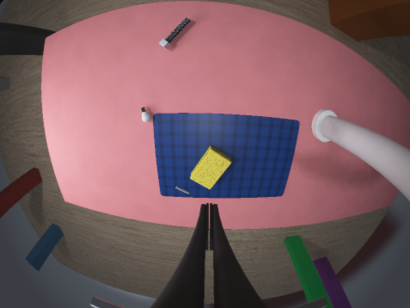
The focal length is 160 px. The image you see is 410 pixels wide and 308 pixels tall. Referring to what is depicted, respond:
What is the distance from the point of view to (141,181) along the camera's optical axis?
0.427 meters

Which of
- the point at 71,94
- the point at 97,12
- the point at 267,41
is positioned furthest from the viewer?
the point at 97,12

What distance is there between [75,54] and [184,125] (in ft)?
1.279

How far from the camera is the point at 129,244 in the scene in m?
1.871

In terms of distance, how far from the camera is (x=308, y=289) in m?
1.001

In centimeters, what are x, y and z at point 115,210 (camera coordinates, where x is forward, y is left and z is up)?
(47.4, 31.2, -19.4)

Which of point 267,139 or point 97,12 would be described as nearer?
point 267,139

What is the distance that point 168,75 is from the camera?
324 mm

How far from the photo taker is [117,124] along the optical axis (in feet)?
1.199

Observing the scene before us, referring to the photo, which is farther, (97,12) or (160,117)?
(97,12)

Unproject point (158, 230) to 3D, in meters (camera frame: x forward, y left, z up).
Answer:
(1.715, 0.560, -0.918)

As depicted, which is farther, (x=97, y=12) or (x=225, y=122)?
(x=97, y=12)

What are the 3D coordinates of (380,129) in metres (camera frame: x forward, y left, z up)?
(0.346, -0.679, 0.100)

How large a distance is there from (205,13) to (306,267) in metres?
2.262

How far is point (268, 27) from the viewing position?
0.273 meters

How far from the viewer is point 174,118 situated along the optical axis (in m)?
0.358

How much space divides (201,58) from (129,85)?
0.589 feet

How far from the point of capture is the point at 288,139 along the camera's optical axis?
37.2 centimetres

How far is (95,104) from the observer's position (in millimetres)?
344

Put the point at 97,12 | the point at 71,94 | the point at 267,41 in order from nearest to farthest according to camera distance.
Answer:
the point at 267,41, the point at 71,94, the point at 97,12

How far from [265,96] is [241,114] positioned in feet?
0.238

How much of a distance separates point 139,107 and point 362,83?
0.667 m
